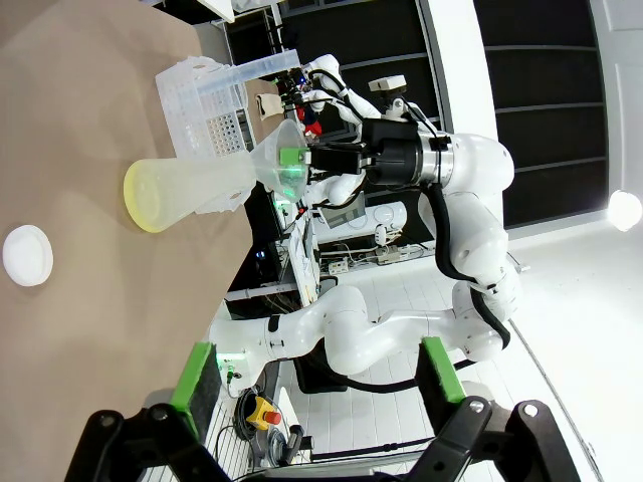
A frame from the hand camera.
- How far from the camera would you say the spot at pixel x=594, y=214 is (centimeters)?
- 466.8 cm
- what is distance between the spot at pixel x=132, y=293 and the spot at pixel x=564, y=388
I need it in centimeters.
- 333.1 cm
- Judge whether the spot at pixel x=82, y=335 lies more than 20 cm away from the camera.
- yes
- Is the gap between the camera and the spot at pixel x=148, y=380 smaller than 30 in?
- yes
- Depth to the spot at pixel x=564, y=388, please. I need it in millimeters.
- 2478 mm
